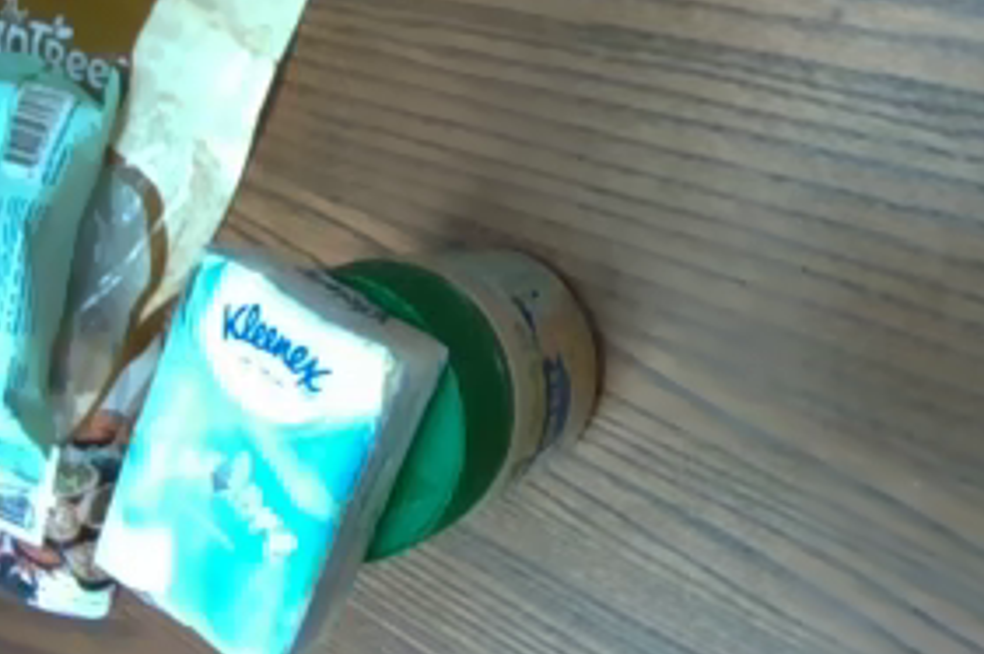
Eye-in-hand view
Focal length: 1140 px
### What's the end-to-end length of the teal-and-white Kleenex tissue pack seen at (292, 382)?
Around 0.076 meters long.

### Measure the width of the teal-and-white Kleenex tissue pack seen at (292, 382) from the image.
My estimate is 0.054 meters.

